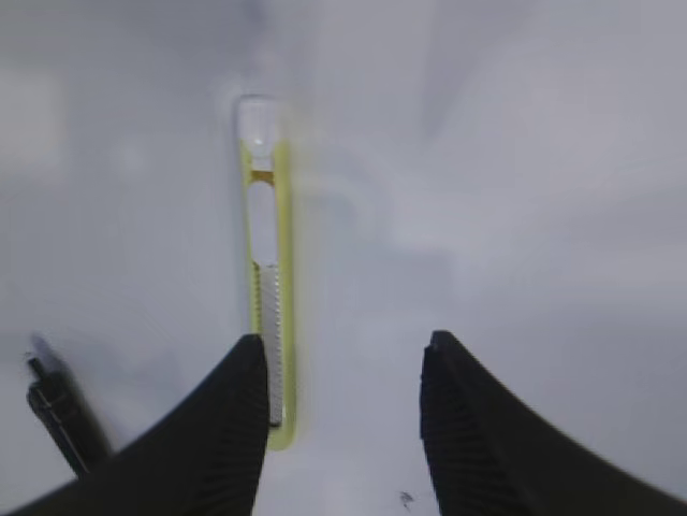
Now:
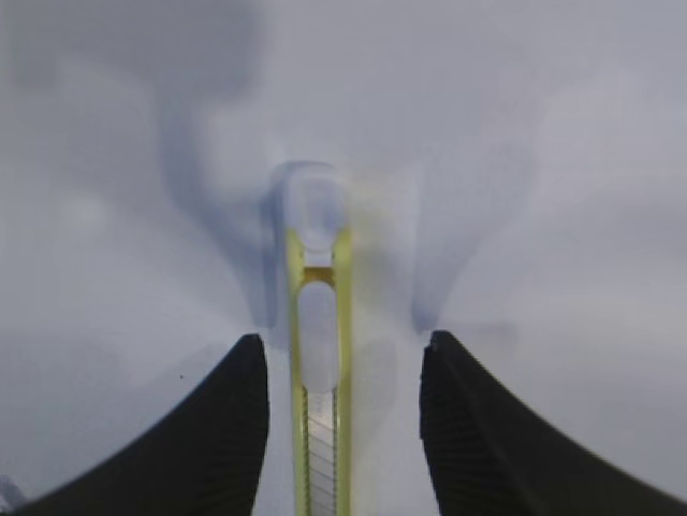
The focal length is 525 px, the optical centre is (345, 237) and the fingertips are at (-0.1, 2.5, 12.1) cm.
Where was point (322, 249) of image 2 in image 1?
[265, 156]
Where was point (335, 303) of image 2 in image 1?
[274, 198]
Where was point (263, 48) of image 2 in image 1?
out of view
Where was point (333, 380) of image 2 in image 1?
[275, 257]
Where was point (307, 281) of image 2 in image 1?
[254, 180]
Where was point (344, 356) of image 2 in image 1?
[284, 243]
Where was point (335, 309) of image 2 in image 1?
[274, 202]
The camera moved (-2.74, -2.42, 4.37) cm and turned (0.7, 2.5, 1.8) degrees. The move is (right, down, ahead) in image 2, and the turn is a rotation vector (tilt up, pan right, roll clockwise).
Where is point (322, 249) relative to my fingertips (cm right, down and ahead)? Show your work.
Match in image 1: (265, 156)
Lens distortion: small
With the camera's turn undone = (265, 156) rotated by (-0.7, -2.5, -1.8) degrees = (239, 165)
Parallax in y = 165 - 249 = -84 px
Pixels from centre = 165 - 237 = -72 px
Depth = (focal length * move down - pixels from centre * move ahead) / parallax = (525 * (-2.42) - (-72) * 4.37) / (-84) = (-1270.5 - (-314.64)) / (-84) = -955.86 / (-84) = 11.4 cm
Right of the camera = (x - centre x) * depth / focal length = (322 - 345) * 11.4 / 525 = -0.5 cm
Down from the camera = (y - centre y) * depth / focal length = (249 - 237) * 11.4 / 525 = 0.3 cm
Offset = (right, down, depth) - fingertips = (-0.5, 0.3, 11.4) - (-0.1, 2.5, 12.1) = (-0.4, -2.2, -0.7) cm
Between the fingers? no
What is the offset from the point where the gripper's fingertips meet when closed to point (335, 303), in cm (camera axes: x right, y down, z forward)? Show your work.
Match in image 1: (274, 198)
Lens distortion: small
With the camera's turn undone = (274, 198) rotated by (-0.7, -2.5, -1.8) degrees = (249, 207)
Parallax in y = 207 - 303 = -96 px
Pixels from centre = 207 - 237 = -30 px
Depth = (focal length * move down - pixels from centre * move ahead) / parallax = (525 * (-2.42) - (-30) * 4.37) / (-96) = (-1270.5 - (-131.1)) / (-96) = -1139.4 / (-96) = 11.9 cm
Right of the camera = (x - centre x) * depth / focal length = (335 - 345) * 11.9 / 525 = -0.2 cm
Down from the camera = (y - centre y) * depth / focal length = (303 - 237) * 11.9 / 525 = 1.5 cm
Offset = (right, down, depth) - fingertips = (-0.2, 1.5, 11.9) - (-0.1, 2.5, 12.1) = (-0.1, -1.0, -0.2) cm
Between the fingers? maybe
